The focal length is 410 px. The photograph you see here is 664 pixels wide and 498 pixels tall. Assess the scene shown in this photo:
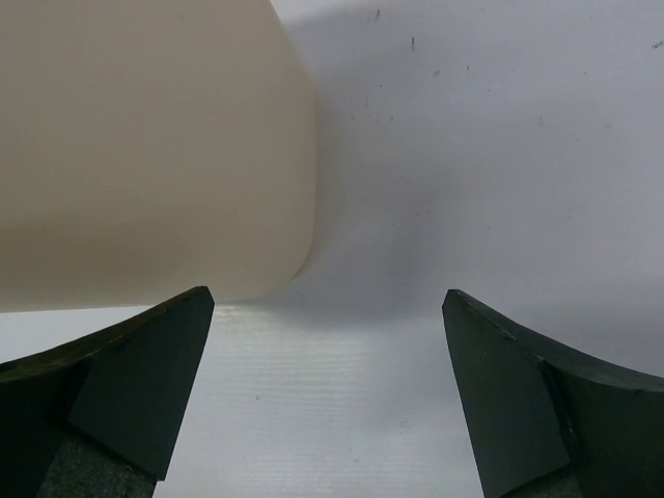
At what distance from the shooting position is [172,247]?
0.166 meters

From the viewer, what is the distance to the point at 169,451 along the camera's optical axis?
118 millimetres

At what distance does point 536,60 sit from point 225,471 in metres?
0.340

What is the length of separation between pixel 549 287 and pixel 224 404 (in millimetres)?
224

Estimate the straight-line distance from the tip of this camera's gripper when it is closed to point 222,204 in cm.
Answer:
6.9

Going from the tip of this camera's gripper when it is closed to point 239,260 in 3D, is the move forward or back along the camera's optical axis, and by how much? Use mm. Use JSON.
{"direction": "forward", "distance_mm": 69}

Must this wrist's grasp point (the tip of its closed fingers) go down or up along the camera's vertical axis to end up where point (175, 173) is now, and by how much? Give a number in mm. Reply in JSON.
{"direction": "up", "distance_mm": 46}

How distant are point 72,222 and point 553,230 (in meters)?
0.240

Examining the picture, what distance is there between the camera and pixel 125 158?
0.130 meters

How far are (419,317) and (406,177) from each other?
9.2 centimetres

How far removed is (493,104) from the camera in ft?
0.861

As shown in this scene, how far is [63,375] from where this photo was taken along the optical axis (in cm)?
7.4

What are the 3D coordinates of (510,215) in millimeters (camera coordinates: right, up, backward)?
(104, 19, -249)

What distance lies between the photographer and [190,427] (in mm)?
285

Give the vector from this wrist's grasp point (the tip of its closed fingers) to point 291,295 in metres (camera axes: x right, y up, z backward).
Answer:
(-0.029, -0.015, -0.131)

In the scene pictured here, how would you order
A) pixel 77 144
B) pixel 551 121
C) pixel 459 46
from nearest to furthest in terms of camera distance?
pixel 77 144, pixel 551 121, pixel 459 46

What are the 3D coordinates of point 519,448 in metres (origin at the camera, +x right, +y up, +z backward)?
(0.038, -0.043, -0.086)

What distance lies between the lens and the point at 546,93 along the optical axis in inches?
10.01

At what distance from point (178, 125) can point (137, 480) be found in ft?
0.371

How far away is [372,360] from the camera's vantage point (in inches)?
10.18

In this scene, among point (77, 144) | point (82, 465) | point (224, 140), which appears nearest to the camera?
point (82, 465)

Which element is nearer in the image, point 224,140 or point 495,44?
point 224,140

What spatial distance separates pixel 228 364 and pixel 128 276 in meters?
0.145

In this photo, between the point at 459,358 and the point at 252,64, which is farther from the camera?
the point at 252,64

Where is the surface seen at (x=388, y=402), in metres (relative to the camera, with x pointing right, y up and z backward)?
(0.029, -0.097, -0.252)

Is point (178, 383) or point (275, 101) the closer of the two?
point (178, 383)

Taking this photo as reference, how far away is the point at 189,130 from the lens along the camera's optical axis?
15.3 centimetres
